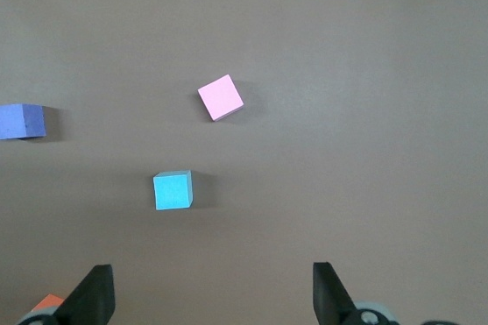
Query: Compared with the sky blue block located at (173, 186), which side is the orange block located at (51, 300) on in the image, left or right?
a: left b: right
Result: a
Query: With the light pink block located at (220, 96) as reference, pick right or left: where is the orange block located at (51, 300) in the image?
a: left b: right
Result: a
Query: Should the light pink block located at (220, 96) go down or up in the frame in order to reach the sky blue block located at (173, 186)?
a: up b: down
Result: b
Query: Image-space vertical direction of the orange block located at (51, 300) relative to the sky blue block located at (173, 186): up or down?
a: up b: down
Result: b
